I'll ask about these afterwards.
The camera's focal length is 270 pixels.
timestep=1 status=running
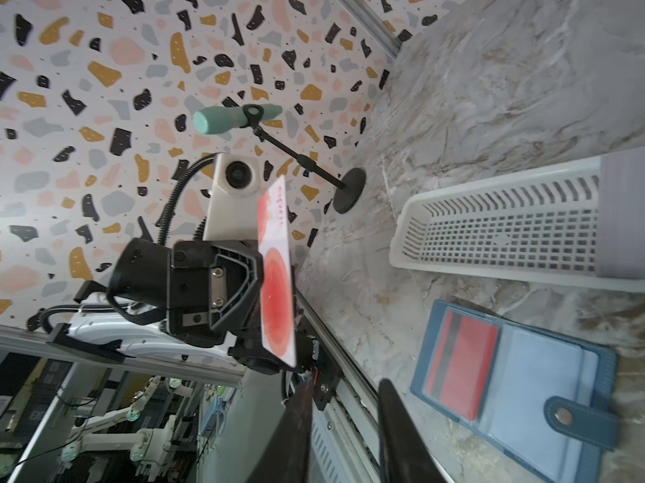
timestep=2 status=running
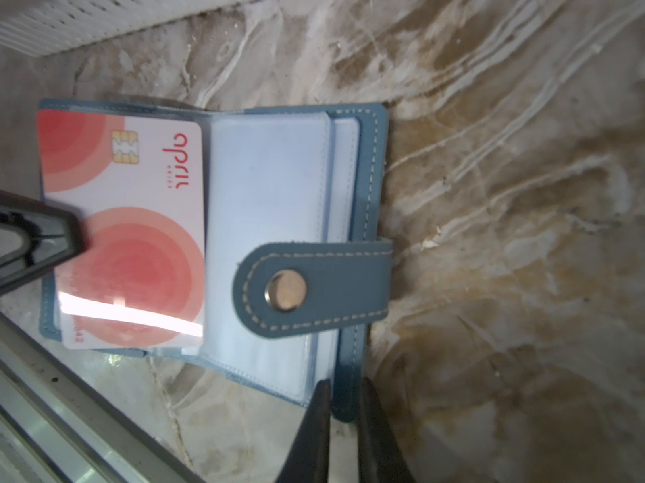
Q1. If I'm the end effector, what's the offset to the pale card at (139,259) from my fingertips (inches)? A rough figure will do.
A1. left 3 / up 1 / forward 1

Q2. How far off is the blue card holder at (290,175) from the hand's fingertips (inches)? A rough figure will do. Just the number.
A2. 3

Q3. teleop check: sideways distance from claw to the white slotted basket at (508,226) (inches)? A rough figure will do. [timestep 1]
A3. right 7

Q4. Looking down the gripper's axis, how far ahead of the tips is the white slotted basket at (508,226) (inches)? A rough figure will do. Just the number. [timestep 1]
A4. 9

